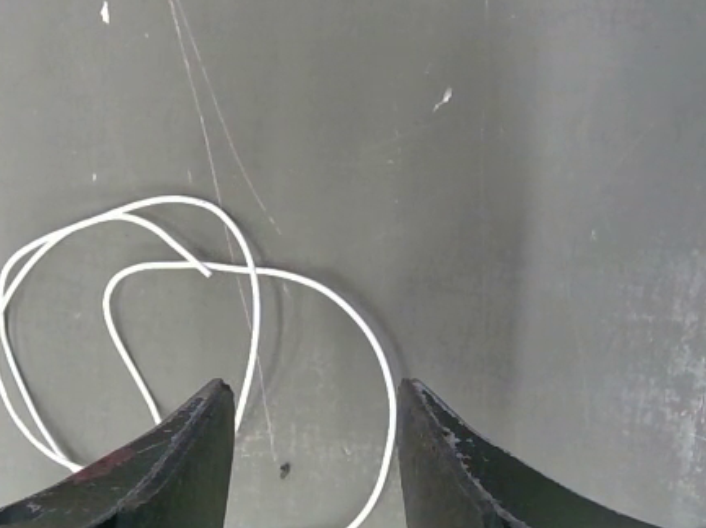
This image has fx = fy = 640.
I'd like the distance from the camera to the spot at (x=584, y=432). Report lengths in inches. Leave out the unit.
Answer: 6.7
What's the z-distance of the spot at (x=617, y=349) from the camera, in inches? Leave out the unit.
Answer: 6.6
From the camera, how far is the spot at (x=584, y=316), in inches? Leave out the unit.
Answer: 6.6
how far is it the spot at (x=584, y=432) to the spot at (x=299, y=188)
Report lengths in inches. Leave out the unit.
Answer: 4.1
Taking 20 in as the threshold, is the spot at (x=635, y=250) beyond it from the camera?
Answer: No
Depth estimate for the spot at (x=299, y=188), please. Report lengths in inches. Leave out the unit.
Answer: 7.5
